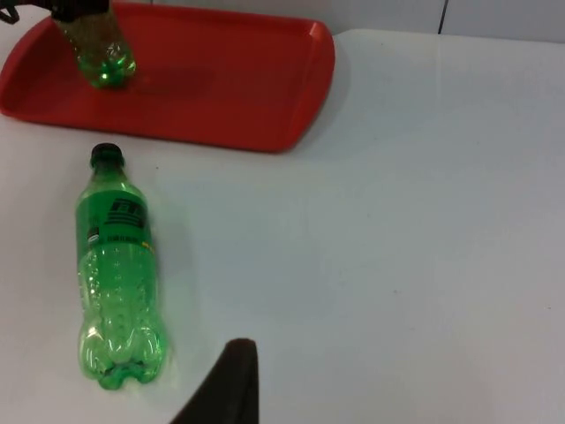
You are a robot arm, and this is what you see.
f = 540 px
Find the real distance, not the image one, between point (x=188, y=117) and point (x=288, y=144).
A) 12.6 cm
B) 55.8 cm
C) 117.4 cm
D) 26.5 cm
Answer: A
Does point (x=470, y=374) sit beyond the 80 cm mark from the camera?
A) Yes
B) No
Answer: B
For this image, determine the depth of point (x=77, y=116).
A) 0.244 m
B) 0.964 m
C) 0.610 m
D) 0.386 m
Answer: C
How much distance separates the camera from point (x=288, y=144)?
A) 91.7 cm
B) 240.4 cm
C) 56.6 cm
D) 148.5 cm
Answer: C
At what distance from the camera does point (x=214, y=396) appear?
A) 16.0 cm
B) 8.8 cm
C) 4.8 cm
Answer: B
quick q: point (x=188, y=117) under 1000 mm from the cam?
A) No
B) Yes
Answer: B
